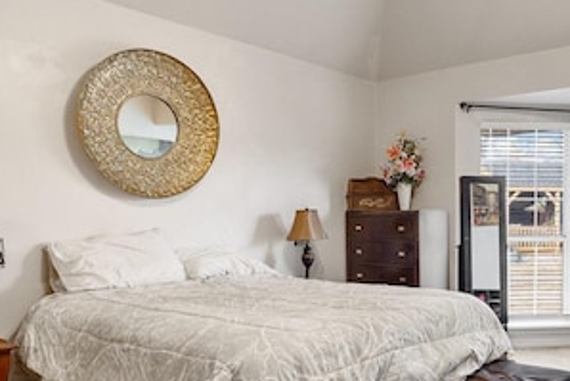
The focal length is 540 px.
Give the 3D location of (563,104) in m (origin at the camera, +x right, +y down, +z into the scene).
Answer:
(2.61, -0.82, 4.65)

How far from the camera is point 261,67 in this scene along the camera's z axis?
4.70m

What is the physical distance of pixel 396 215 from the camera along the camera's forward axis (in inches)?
182

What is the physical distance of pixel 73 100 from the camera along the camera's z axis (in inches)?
149

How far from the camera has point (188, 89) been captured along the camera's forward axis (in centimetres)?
420

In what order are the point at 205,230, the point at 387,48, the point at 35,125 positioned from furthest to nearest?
1. the point at 387,48
2. the point at 205,230
3. the point at 35,125

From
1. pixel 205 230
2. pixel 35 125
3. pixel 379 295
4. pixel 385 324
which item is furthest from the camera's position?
pixel 205 230

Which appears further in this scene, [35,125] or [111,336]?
[35,125]

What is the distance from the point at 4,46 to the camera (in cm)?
356

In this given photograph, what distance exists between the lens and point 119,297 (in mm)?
3119

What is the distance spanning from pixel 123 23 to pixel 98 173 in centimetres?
103

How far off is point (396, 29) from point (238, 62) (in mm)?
1538

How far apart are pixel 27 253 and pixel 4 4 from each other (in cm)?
144

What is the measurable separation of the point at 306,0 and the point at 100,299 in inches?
111

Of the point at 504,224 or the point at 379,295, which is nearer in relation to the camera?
the point at 379,295

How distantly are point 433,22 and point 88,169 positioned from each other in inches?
118

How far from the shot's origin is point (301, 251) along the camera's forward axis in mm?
4913

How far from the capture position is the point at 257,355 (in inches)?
75.1

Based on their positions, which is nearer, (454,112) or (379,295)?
(379,295)

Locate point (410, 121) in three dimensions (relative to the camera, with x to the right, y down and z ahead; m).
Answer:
(1.26, -0.68, 5.22)

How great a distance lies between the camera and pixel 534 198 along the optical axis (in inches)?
189

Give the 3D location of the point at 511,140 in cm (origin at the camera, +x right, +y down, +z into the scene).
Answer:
(219, -48, 485)

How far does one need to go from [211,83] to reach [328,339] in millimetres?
2825
